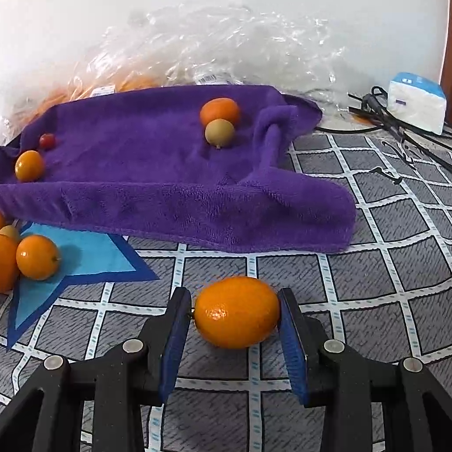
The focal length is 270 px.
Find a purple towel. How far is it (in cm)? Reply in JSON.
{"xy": [149, 174], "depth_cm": 21.3}
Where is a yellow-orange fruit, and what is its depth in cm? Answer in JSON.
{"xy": [29, 165], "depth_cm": 20.9}
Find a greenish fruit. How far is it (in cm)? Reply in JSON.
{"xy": [219, 132], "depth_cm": 22.8}
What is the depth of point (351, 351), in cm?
7.2
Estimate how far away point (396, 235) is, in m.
0.16
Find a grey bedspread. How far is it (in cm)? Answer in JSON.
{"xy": [381, 235], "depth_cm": 16.0}
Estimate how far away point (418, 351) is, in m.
0.10
